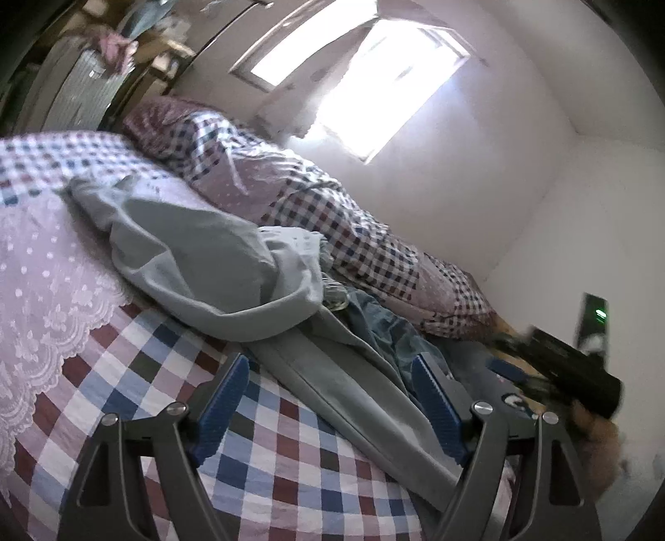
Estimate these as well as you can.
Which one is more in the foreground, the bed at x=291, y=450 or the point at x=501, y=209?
the bed at x=291, y=450
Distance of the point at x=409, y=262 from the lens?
1.01m
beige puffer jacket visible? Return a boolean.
false
